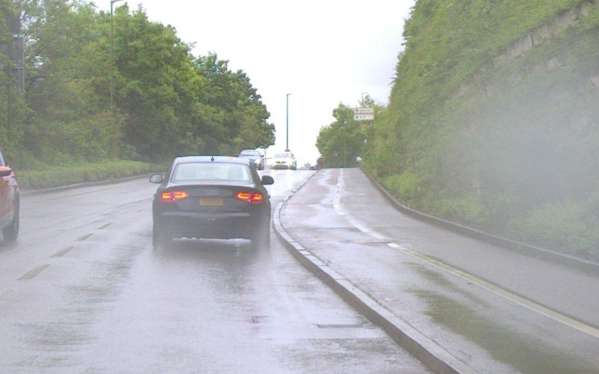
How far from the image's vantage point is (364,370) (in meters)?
13.6

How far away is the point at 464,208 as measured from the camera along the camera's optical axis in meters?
33.2

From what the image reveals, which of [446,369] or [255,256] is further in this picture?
[255,256]

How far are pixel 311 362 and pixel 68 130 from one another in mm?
55400

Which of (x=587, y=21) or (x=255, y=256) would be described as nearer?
(x=255, y=256)

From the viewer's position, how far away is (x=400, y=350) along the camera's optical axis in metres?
14.9

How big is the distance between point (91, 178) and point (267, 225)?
40484 mm

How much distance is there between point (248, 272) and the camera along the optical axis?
27.2 meters

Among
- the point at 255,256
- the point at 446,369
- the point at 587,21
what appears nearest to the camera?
the point at 446,369

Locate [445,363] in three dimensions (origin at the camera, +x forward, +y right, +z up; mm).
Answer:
(13246, 1010, -1221)

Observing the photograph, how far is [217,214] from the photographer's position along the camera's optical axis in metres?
26.9

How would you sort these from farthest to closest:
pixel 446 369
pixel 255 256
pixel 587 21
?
1. pixel 587 21
2. pixel 255 256
3. pixel 446 369

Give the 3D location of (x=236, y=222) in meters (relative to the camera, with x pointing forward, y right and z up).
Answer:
(27.02, -0.90, -0.51)

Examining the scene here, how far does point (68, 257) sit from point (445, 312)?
1025 cm

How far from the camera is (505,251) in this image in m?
25.9

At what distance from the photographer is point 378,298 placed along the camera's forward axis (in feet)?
60.1

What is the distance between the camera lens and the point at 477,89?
45794 millimetres

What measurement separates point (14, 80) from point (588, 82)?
29.0 meters

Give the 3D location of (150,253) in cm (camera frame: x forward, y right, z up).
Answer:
(2709, -213, -95)

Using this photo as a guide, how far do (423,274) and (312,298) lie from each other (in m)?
2.38

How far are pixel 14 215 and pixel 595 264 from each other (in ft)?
33.5

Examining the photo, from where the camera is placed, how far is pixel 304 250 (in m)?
27.7
